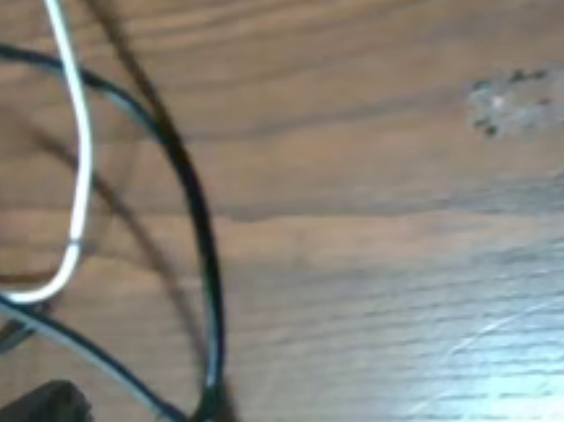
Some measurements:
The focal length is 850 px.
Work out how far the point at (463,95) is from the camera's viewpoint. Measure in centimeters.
23.4
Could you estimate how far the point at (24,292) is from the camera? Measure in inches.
13.2
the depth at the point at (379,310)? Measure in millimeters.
261
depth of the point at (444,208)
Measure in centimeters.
24.3
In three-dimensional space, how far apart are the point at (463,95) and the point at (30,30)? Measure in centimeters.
15.7
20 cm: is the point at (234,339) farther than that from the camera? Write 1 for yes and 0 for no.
1
